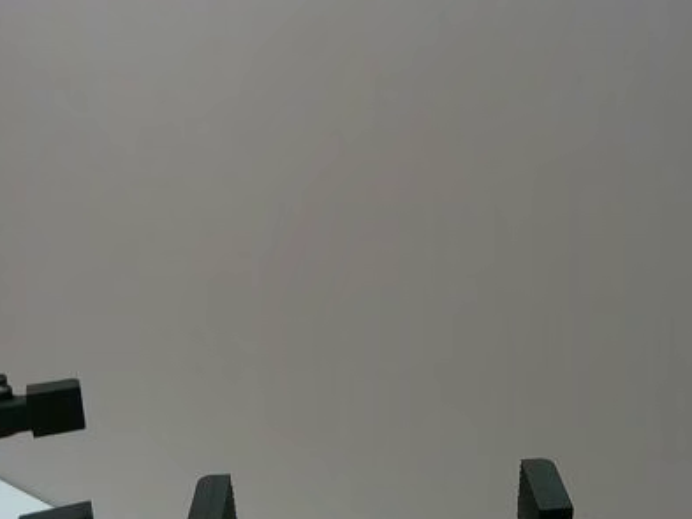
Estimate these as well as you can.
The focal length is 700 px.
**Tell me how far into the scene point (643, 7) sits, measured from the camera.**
About 27.0 cm.

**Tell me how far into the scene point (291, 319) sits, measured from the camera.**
About 40.0 cm.

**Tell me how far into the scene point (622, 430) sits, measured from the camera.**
About 28.1 cm.

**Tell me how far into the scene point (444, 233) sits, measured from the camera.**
About 33.3 cm.

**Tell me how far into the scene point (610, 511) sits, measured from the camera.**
About 28.5 cm.

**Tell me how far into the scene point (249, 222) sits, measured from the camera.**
About 41.9 cm.

